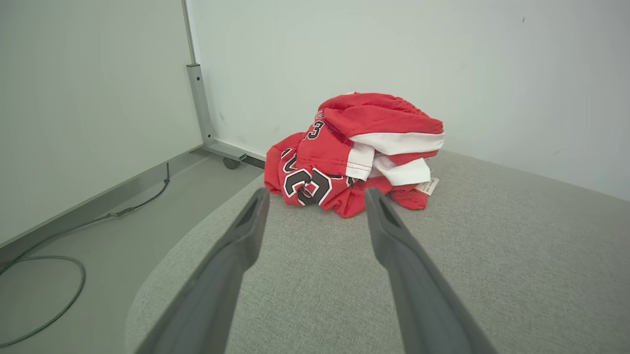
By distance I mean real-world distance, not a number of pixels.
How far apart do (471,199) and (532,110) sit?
376 millimetres

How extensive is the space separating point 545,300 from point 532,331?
3.6 centimetres

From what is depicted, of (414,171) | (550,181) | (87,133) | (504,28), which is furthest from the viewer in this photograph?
(87,133)

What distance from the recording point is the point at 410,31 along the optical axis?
1.765ft

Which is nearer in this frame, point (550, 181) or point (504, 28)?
point (550, 181)

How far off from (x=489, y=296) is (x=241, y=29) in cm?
83.9

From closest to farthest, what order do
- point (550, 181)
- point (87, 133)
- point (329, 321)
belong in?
point (329, 321)
point (550, 181)
point (87, 133)

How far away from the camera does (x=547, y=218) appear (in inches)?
10.99

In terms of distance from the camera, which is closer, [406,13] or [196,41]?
[406,13]

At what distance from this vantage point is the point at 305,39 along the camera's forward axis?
0.653m

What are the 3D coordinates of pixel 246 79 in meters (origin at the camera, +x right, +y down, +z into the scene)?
(-0.215, -0.304, 0.804)

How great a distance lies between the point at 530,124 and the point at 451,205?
1.346 ft

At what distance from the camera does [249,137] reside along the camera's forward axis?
0.919 metres

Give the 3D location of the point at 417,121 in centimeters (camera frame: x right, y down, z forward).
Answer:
(12.8, -5.8, 28.5)

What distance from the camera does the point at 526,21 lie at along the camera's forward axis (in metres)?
0.439

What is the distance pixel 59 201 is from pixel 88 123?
0.680 ft

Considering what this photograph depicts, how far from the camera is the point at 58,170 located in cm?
55.3

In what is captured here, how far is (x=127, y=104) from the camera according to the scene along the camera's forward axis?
663 mm

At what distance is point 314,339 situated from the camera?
18.3 cm

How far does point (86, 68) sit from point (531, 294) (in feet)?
2.943

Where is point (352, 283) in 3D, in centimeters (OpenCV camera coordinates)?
(3.7, 10.3, 21.6)

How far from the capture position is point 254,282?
21.8 centimetres

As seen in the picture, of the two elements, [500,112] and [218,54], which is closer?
[500,112]
